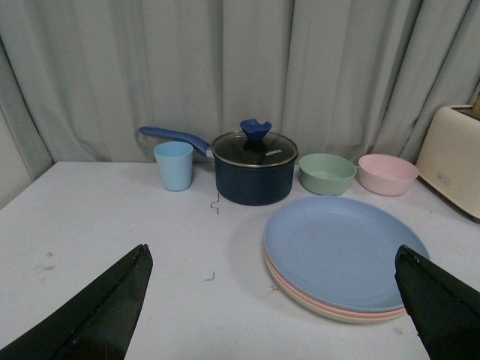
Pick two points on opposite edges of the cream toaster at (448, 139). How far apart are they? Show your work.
True size ≈ 18.9 cm
Opposite edges: (448, 106), (448, 199)
Size in the image = 199 - 106 = 93 px
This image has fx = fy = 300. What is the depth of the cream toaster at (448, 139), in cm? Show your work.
Depth = focal length * true size / size in the image = 300 * 18.9 / 93 = 61.0 cm
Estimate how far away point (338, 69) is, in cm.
57.8
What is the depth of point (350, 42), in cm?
56.2
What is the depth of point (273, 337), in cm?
34.0
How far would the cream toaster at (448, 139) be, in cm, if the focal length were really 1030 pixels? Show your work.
Depth = focal length * true size / size in the image = 1030 * 18.9 / 93 = 209.3 cm
